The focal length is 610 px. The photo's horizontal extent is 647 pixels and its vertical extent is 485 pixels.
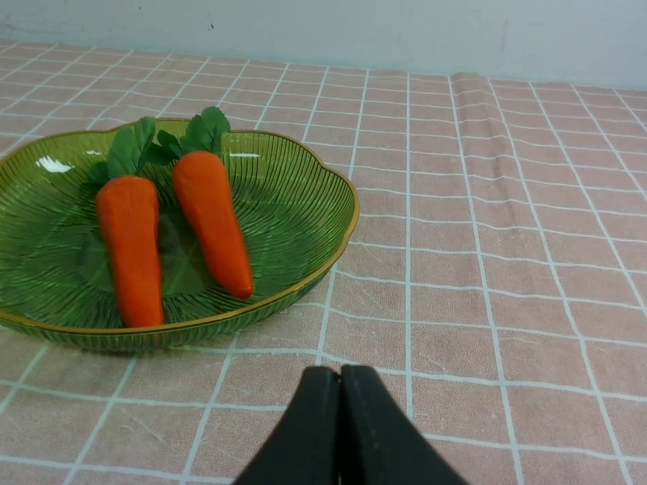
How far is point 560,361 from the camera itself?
342 millimetres

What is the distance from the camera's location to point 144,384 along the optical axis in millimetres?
312

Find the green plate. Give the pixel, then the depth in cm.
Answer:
[9,236], 38.9 cm

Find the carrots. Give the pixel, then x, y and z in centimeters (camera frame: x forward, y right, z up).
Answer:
(131, 246), at (35.8, -11.3, -0.3)

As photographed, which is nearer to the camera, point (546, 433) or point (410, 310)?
point (546, 433)

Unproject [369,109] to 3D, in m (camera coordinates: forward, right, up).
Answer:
(0.633, 0.048, 0.137)

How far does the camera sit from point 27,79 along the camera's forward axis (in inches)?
25.50

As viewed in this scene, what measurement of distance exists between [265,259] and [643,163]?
0.37 metres

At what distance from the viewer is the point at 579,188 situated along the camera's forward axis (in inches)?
20.07

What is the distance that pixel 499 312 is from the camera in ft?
1.23

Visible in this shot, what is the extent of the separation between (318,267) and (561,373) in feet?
0.48

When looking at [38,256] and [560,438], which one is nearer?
[560,438]

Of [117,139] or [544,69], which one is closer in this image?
[117,139]

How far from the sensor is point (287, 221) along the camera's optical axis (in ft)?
1.41

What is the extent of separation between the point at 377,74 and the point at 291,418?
67.2cm

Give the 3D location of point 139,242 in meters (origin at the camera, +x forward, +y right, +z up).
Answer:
(0.363, -0.109, 0.000)

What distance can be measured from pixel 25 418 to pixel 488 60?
0.62 m

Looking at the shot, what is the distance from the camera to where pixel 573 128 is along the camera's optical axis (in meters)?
0.62

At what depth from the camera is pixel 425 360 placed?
1.106ft
